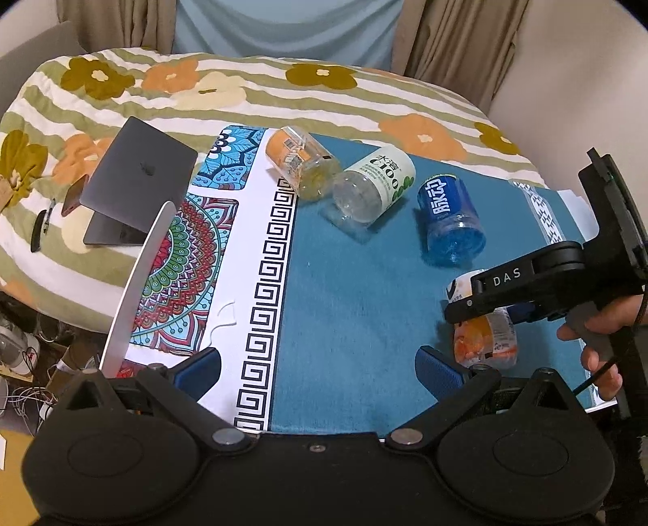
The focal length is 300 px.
What's the distance from my viewpoint to the point at (137, 199)? Tell me briefly. The camera depth at the point at (137, 199) is 482 mm.
How far is the laptop at (138, 178) from where the picture was taken? Use a full sentence. In this image, the depth of the laptop at (138, 178) is roughly 496 mm.
In three-dimensional space, how far apart are the orange-labelled plastic cup at (488, 344) and the laptop at (138, 178)? Use a full sentence. The Euclidean distance from the orange-labelled plastic cup at (488, 344) to the laptop at (138, 178) measures 623 mm.
Compute the depth of the point at (91, 154) in camera coordinates. Use a full sentence. The distance between the lens and the point at (91, 154) is 611 mm.
Tell me how far into the scene the orange-labelled plastic cup at (488, 344) sits, measured from the camera. Use a full sentence. The estimated depth of the orange-labelled plastic cup at (488, 344) from the camera is 213 mm.
Camera-to-blue cloth at (357, 308) range? Use a full sentence. The camera depth at the blue cloth at (357, 308) is 275 mm.
Please tell me the depth of the point at (525, 189) as seen from the camera. Use a full sentence. The distance between the lens and the point at (525, 189) is 469 mm.
In the actual world, the point at (306, 504) is how far from the point at (575, 225)? Use a full sentence. Taking depth into account, the point at (306, 504) and the point at (575, 225) are 652 mm apart.
